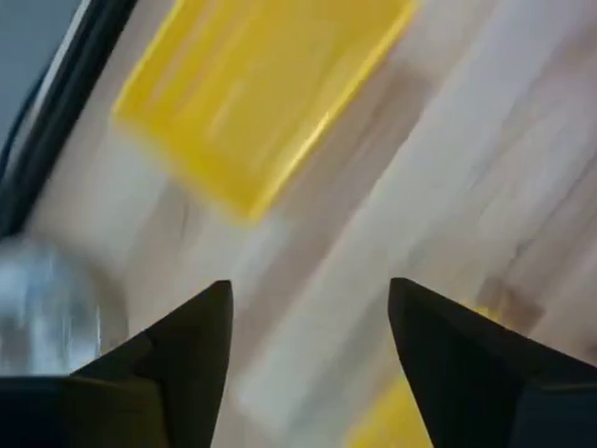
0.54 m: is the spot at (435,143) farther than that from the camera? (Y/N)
N
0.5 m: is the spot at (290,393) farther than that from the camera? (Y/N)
N
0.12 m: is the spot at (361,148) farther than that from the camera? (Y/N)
Y
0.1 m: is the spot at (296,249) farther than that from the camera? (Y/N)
Y
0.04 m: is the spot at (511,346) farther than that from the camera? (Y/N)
Y
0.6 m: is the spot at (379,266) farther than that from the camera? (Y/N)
N
